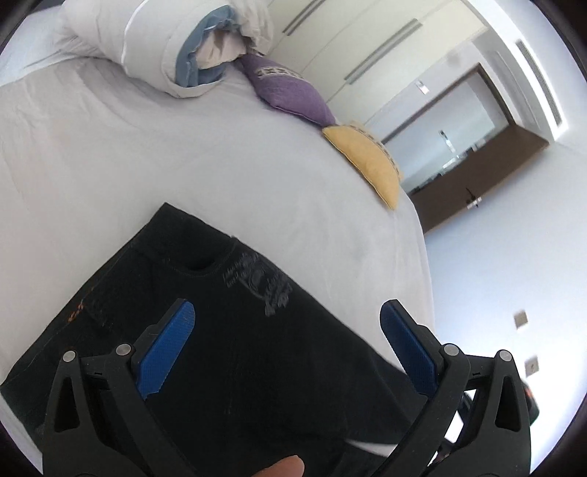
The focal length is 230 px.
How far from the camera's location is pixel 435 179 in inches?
110.64

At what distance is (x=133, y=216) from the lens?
33.3 cm

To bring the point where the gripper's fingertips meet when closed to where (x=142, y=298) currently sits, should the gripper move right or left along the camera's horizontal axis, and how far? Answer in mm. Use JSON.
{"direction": "left", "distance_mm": 204}

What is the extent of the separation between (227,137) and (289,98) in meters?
0.390

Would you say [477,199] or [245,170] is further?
[477,199]

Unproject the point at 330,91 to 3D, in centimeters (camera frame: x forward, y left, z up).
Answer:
(198.8, -44.2, 157.5)

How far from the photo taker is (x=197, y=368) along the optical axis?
27.7 centimetres

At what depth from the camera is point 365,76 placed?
174.1cm

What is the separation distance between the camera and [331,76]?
73.63 inches

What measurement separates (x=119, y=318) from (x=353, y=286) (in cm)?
55.9

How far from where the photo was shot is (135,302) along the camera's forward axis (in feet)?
0.837

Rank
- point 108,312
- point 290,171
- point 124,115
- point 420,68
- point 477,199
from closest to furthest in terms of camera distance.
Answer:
1. point 108,312
2. point 124,115
3. point 290,171
4. point 420,68
5. point 477,199

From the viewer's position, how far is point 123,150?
36.2cm

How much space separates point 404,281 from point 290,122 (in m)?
0.824

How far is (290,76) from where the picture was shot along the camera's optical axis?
861 millimetres

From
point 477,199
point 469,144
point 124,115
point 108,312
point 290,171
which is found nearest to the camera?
point 108,312

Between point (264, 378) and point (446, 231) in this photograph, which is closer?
point (264, 378)

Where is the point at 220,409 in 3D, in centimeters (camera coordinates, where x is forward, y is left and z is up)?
(25.8, 10.0, -24.8)

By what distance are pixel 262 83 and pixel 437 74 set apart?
2491 mm

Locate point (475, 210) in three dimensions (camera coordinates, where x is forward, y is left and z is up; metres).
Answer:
(1.934, -2.135, 0.358)

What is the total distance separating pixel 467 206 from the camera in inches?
79.27

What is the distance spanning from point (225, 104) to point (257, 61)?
0.408m

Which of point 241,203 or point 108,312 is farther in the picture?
point 241,203

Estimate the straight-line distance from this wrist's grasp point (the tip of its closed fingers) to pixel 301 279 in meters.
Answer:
0.384

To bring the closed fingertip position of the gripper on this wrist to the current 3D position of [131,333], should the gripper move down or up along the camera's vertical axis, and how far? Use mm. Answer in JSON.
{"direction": "down", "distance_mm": 86}

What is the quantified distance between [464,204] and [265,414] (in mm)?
2833

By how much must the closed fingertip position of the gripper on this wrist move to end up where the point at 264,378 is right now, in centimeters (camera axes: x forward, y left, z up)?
(19.1, 3.8, -18.7)
